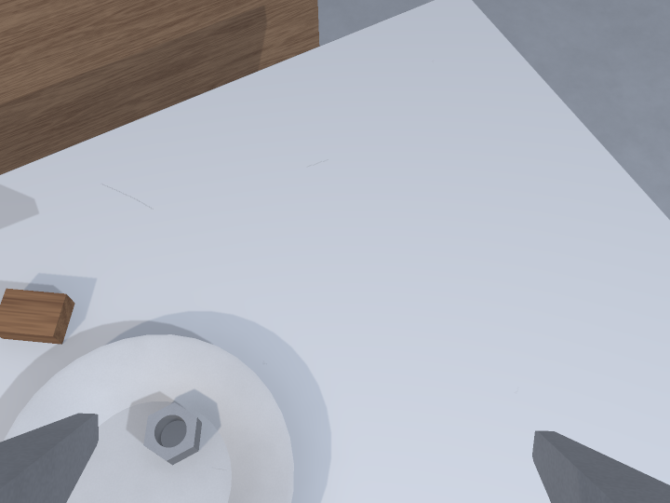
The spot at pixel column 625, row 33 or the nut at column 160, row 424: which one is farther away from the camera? The spot at pixel column 625, row 33 lies farther out.
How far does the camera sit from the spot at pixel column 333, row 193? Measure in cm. I'd estimate 41 cm.
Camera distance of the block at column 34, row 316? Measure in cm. Roughly 36 cm.
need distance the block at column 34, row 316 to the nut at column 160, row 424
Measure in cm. That's roughly 10 cm.
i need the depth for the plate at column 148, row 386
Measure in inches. Around 14 in.
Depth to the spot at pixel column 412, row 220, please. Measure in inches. It's roughly 16 in from the lens.
